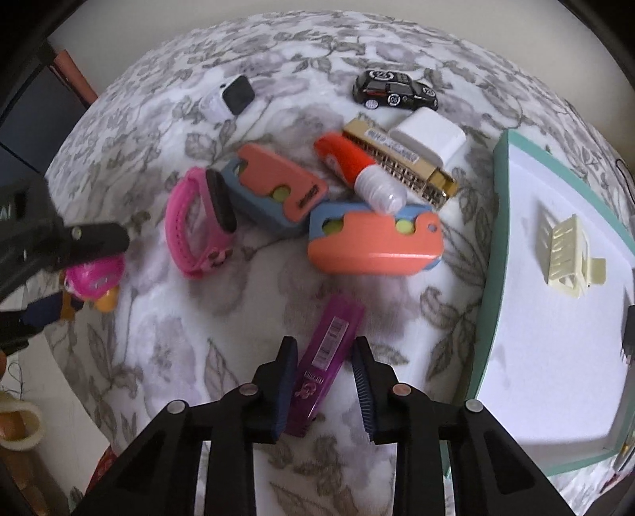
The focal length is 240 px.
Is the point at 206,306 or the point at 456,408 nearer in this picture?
the point at 456,408

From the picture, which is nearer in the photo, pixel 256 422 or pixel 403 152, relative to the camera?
pixel 256 422

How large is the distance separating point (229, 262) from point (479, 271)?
0.153 meters

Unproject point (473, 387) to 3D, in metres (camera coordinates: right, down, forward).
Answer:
(0.071, 0.051, 0.091)

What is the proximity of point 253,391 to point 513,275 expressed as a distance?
0.523ft

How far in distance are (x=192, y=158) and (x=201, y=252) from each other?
9.1 cm

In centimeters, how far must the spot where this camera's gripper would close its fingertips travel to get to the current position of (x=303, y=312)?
2.2

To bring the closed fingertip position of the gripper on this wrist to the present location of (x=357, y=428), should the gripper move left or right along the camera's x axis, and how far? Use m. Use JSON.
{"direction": "right", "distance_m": 0.018}

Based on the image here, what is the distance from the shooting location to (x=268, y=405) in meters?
0.072

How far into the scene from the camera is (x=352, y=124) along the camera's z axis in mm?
135

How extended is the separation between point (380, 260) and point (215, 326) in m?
0.100

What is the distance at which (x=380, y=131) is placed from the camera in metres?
0.131

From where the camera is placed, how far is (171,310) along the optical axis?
0.138 m

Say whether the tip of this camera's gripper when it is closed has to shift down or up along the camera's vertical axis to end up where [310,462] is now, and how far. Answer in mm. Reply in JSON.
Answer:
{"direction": "down", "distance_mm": 68}

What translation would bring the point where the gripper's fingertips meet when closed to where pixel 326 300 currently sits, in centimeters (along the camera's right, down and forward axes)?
(0.1, -2.5, 0.3)

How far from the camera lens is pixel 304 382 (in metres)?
0.114

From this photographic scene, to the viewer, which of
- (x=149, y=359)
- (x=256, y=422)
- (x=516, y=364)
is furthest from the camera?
(x=149, y=359)

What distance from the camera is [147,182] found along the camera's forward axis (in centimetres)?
16.6

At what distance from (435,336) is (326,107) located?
18.7 centimetres

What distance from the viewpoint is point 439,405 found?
0.070 m

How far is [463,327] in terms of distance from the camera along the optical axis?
12.2 cm

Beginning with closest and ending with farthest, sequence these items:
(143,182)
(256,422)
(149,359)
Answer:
1. (256,422)
2. (149,359)
3. (143,182)

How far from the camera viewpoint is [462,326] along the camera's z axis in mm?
123

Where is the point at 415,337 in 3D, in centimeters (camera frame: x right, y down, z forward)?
(5.1, 3.2, 12.4)

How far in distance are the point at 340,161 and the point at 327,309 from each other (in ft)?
0.260

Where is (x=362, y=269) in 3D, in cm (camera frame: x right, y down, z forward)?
(2.0, -0.5, 11.8)

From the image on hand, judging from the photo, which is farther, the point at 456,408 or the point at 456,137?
the point at 456,137
